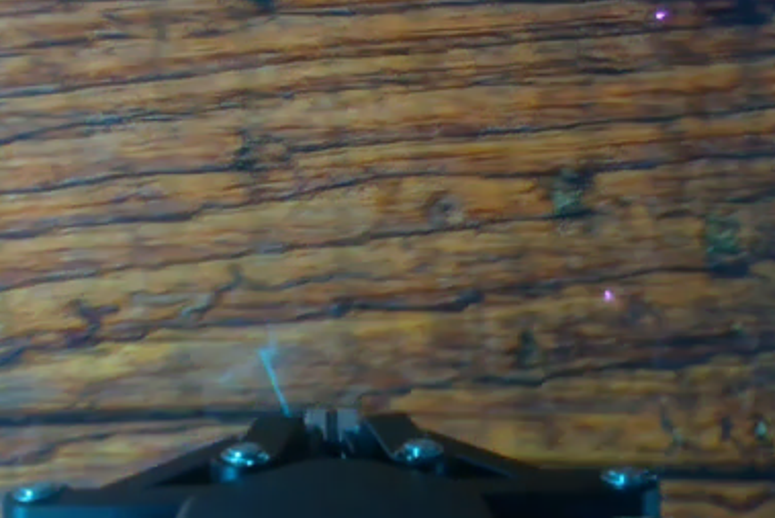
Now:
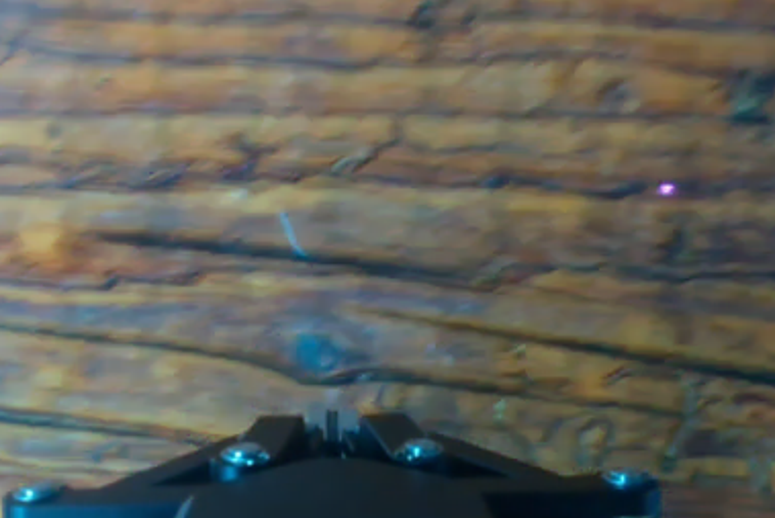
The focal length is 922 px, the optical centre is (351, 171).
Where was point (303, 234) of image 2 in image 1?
[154, 391]
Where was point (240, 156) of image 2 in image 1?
[81, 322]
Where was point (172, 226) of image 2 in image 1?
[19, 403]
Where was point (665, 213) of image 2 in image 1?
[508, 318]
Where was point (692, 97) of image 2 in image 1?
[511, 201]
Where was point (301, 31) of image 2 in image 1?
[126, 190]
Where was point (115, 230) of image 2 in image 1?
out of view
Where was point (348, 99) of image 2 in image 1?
[181, 249]
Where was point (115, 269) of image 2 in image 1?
out of view
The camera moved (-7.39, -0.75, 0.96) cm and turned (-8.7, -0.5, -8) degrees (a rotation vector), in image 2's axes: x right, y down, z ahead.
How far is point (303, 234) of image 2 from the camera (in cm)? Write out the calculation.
In image 1: (154, 391)
Lens distortion: small
With the camera's turn undone = (154, 391) rotated by (8.7, 0.5, 8) degrees = (148, 219)
Parallax in x = 148 - 303 = -155 px
Pixels from centre = 148 - 351 = -203 px
Depth = (focal length × move right - pixels from centre × move ahead) / parallax = (922 × (-7.39) - (-203) × 0.96) / (-155) = (-6813.58 - (-194.88)) / (-155) = -6618.7 / (-155) = 42.7 cm
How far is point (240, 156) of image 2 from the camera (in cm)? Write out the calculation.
In image 1: (81, 322)
Lens distortion: small
With the camera's turn undone = (81, 322) rotated by (8.7, 0.5, 8) degrees = (84, 143)
Parallax in x = 84 - 240 = -156 px
Pixels from centre = 84 - 351 = -267 px
Depth = (focal length × move right - pixels from centre × move ahead) / parallax = (922 × (-7.39) - (-267) × 0.96) / (-156) = (-6813.58 - (-256.32)) / (-156) = -6557.26 / (-156) = 42.0 cm
